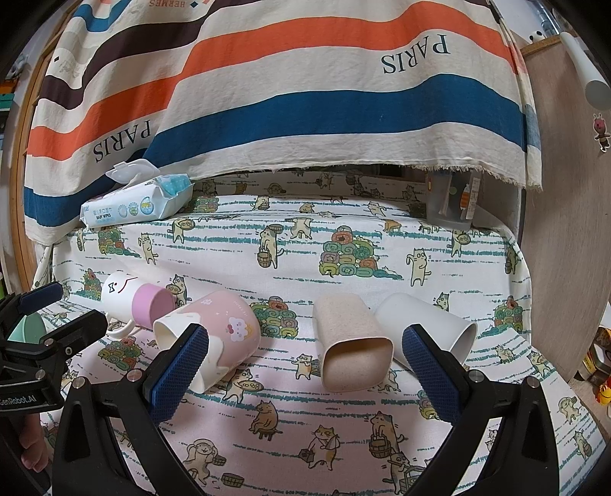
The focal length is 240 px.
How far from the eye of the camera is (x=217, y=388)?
206mm

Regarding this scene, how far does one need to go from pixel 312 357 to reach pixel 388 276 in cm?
14.3

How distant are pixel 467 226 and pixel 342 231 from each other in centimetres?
18.9

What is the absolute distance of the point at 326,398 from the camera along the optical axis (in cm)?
20.3

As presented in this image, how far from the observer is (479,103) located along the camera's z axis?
16.6 cm

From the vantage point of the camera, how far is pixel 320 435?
0.159 metres

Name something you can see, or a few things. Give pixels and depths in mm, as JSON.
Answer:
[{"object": "cat-print cloth", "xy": [344, 245], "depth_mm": 293}]

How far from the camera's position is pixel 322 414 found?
0.183 m

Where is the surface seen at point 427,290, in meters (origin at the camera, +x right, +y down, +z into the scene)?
(0.173, 0.046, 0.300)

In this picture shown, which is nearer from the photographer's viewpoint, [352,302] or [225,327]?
[225,327]

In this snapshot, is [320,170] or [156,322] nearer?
[156,322]

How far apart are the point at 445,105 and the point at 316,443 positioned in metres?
0.367

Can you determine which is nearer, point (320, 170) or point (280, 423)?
point (280, 423)

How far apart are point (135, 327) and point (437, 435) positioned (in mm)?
410

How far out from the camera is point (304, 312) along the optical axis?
1.025ft

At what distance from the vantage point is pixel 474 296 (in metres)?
0.298

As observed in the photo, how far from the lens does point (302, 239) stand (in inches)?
11.54

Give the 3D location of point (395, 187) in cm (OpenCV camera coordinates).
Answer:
(17.7, -13.8, 42.5)
